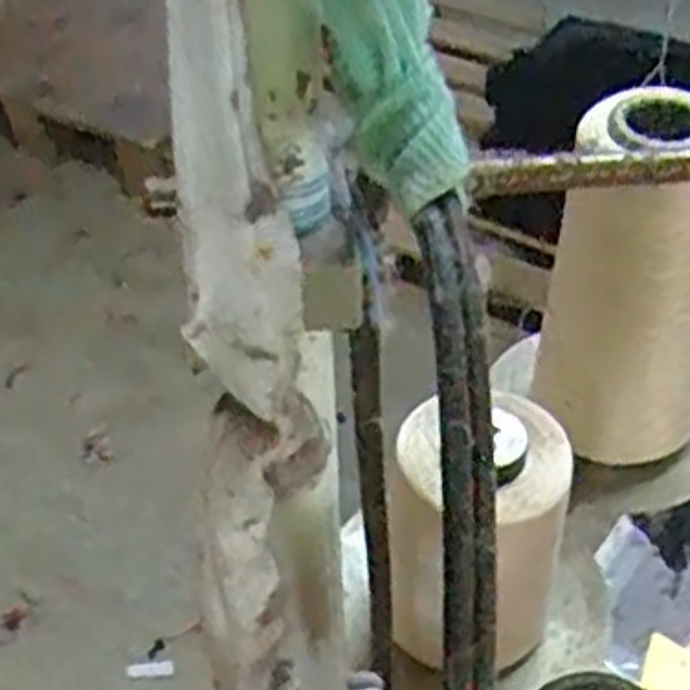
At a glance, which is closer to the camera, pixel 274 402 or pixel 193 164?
pixel 193 164

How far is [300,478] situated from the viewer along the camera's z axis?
0.247 metres

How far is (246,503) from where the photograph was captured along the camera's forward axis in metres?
0.238

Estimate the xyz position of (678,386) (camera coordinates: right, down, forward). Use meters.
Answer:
(0.149, 0.018, 0.491)

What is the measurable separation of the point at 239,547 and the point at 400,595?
176 mm

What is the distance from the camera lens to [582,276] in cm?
47.5

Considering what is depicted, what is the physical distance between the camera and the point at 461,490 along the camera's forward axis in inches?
6.28

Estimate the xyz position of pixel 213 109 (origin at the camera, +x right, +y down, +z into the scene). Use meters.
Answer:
(-0.022, -0.040, 0.193)

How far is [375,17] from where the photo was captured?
0.560 feet

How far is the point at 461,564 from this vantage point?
15.9 centimetres

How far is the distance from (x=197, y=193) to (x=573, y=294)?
12.13 inches

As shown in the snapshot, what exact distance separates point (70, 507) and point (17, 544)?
0.103 metres

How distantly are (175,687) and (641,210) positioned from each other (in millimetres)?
1336

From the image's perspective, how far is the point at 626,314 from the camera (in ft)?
1.521

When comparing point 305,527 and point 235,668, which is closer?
point 235,668

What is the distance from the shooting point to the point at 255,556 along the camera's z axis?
9.79 inches

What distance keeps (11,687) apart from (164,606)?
0.242 m

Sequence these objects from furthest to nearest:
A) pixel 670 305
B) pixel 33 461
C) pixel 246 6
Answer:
pixel 33 461 > pixel 670 305 > pixel 246 6

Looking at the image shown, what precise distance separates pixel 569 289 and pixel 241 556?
0.277 m

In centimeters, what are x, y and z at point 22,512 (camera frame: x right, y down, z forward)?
(-52.4, 27.4, 183.1)

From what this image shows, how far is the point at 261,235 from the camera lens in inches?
8.29

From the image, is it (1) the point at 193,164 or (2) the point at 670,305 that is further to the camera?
(2) the point at 670,305

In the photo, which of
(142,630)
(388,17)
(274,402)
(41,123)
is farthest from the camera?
(41,123)
